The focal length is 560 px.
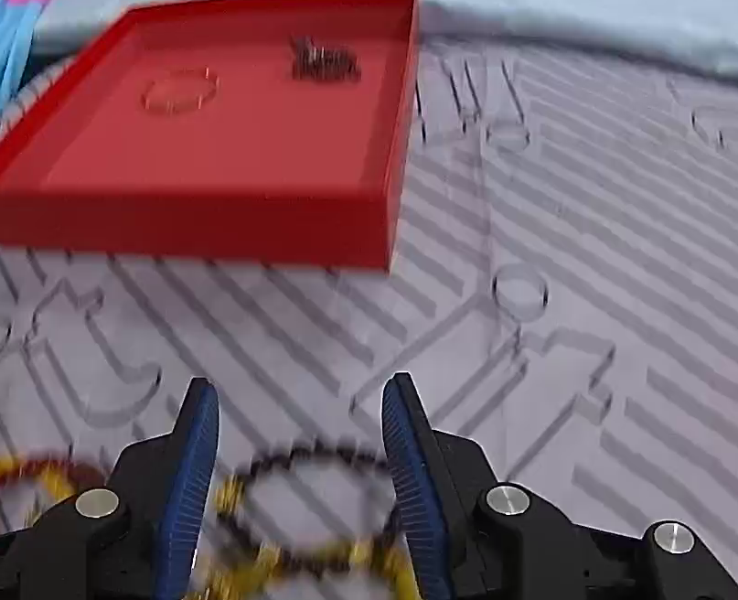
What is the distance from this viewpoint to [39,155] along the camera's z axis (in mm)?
318

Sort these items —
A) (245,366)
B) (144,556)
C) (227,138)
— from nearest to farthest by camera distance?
(144,556)
(245,366)
(227,138)

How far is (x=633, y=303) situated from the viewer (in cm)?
24.1

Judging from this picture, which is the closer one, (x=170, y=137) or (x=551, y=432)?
(x=551, y=432)

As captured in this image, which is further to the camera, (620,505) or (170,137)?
(170,137)

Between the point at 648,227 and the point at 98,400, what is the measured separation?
0.280 m

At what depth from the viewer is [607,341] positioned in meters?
0.231

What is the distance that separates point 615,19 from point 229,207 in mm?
327

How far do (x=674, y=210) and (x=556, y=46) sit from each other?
0.181 m

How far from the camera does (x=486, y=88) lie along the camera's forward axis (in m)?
0.354

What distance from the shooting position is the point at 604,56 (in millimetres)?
378

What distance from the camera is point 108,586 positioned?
0.063 metres

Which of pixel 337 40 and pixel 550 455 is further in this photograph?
pixel 337 40

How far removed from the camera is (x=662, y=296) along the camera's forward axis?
0.794 ft

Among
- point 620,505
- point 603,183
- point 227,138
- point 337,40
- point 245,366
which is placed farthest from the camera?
point 337,40

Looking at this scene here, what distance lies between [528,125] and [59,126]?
31.1 centimetres

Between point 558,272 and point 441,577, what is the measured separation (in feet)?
0.677

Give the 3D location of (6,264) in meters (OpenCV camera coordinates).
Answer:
(-0.210, -0.018, 0.282)

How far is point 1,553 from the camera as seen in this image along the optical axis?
0.066 m

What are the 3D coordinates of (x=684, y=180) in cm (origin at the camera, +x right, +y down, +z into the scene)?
(18.6, -6.5, 29.0)

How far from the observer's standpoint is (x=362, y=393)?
0.735 ft

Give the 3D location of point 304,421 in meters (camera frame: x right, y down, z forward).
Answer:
(-0.025, 0.047, 0.217)
